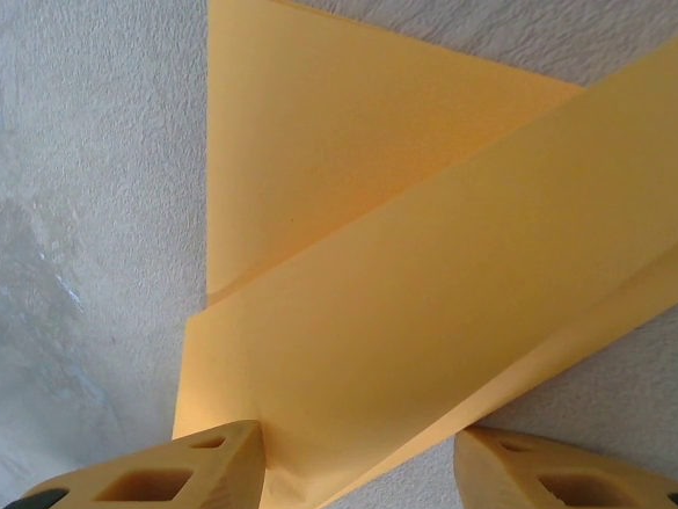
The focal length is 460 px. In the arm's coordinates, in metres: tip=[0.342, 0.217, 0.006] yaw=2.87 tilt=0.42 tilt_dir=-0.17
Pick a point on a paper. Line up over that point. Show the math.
Paper: pixel (365, 344)
Going straight down, the gripper lands at: (368, 440)
Gap right in the picture ≈ 0.000 m
Gap up in the picture ≈ 0.026 m
Picture right, in the arm's axes = (cos(yaw), sin(yaw)) = (cos(2.87), sin(2.87)) = (-0.963, 0.268)
Picture up, in the arm's axes = (-sin(yaw), cos(yaw)) = (-0.268, -0.963)
Move = gap right × picture right + gap up × picture up = 0.000 × (-0.963, 0.268) + 0.026 × (-0.268, -0.963) = (-0.007, -0.025) m
Target = tip + move = (0.342, 0.217) + (-0.007, -0.025) = (0.335, 0.192) m
Distance to move = √((-0.007)² + (-0.025)²) = 0.026 m
Lined up to begin with (within 0.02 m)? 0.026 ≥ 0.02, so no
